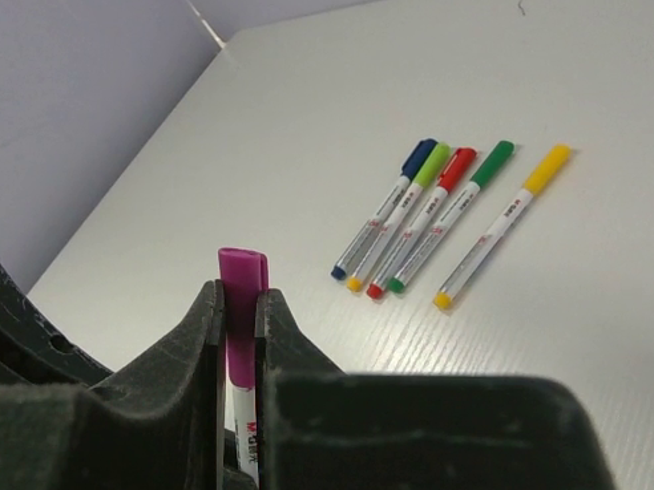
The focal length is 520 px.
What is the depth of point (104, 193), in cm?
80.1
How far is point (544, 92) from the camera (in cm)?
40.3
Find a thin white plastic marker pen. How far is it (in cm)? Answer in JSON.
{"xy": [437, 158], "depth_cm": 41.4}
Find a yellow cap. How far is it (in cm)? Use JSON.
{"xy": [556, 158], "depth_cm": 35.2}
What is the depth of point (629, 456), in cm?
24.0
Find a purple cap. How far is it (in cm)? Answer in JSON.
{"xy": [242, 266], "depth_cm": 14.2}
